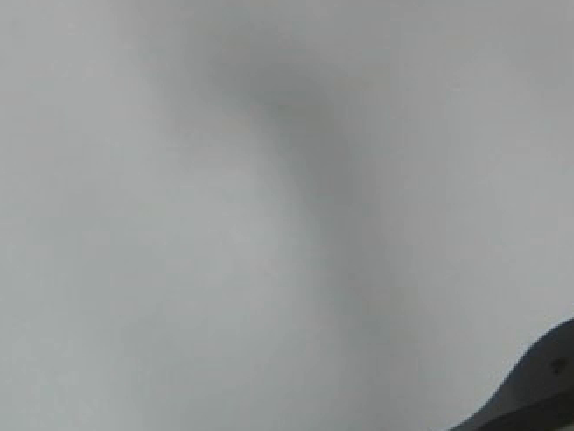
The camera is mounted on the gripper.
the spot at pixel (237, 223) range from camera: 339 millimeters
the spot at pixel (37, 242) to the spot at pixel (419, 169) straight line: 149 millimeters
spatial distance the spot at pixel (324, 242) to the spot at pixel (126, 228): 76 millimeters
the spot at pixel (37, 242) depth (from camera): 342 millimeters
